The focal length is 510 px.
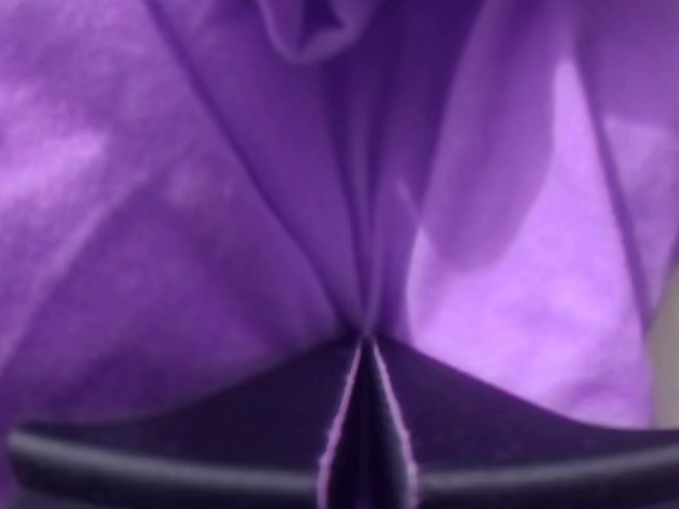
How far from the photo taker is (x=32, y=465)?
0.04 m

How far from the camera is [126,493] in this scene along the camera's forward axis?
0.131ft

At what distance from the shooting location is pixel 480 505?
0.04 m

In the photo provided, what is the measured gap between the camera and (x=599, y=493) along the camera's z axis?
0.121 ft
